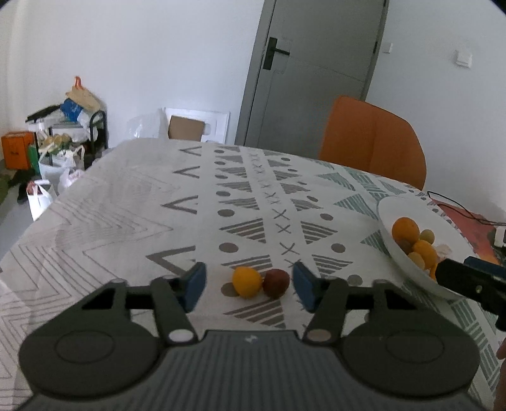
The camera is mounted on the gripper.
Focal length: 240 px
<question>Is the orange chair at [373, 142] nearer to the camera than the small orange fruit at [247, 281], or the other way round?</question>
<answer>The small orange fruit is the nearer one.</answer>
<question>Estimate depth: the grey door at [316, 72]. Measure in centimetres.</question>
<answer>Its depth is about 137.5 centimetres.</answer>
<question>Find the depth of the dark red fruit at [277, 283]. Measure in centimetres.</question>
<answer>Roughly 18.3 centimetres from the viewpoint.</answer>
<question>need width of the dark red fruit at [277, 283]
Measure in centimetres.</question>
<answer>I'd say 2.2 centimetres.</answer>
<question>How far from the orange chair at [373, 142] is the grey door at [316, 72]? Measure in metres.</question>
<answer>Just about 0.958 metres.</answer>
